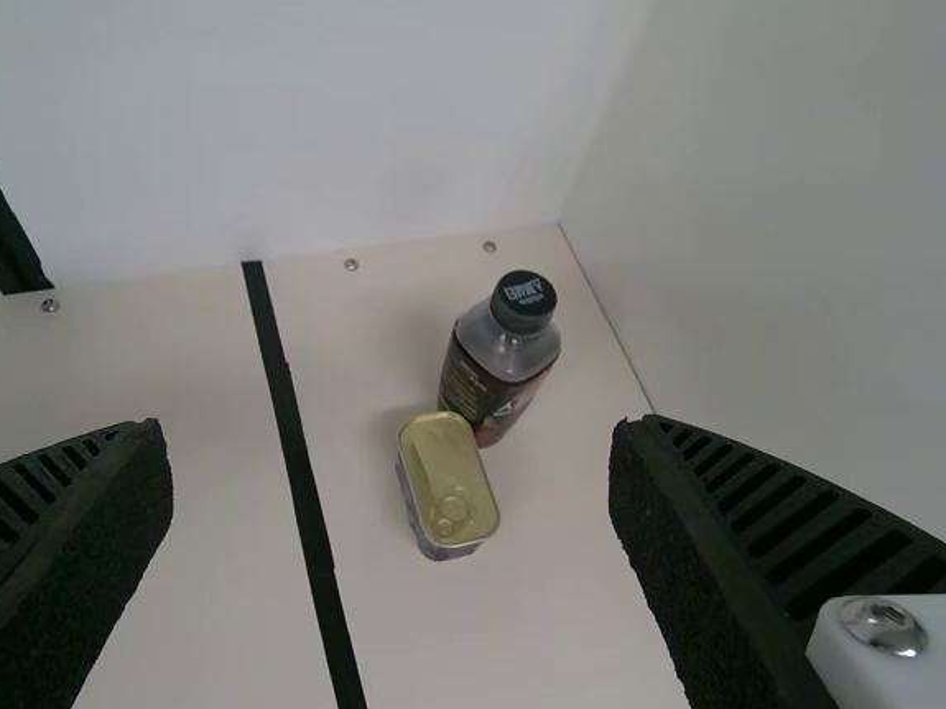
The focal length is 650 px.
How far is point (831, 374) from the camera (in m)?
0.401
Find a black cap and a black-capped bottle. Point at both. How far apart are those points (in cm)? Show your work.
Black cap: at (525, 296), depth ≈ 40.3 cm
Black-capped bottle: at (504, 349), depth ≈ 42.1 cm
Offset across the image ≈ 3.3 cm
Depth offset = 42.1 − 40.3 = 1.8 cm
Total distance = √(offset across the image² + depth offset²) = √(3.3² + 1.8²) = 3.8 cm
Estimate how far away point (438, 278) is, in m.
0.615
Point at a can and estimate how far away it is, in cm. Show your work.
Position in the image: (448, 497)
Edges: (404, 498), (484, 472)
Apparent size = √((484 − 404)² + (498 − 472)²) = 84 px
Physical size ≈ 6.0 cm
Depth = focal length × physical size / apparent size = 650 × 6.0 / 84 = 46.4 cm
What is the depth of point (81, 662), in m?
0.084
